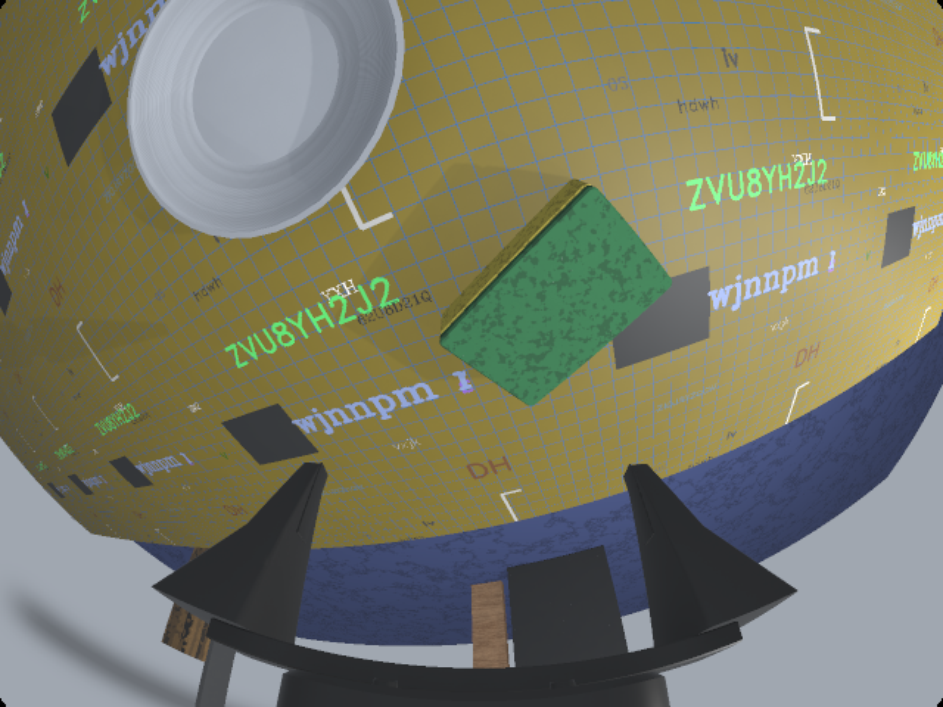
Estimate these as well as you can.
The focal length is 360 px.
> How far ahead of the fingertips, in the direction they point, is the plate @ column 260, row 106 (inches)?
I'd say 4.0 inches.
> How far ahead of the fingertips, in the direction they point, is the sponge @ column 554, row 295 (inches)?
I'd say 3.2 inches.
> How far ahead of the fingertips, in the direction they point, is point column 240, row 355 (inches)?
I'd say 4.1 inches.
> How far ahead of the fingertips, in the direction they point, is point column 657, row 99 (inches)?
I'd say 4.4 inches.
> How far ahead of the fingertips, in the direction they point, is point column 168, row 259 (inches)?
I'd say 4.0 inches.
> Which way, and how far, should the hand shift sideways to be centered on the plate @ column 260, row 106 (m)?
0.106 meters to the left, approximately.
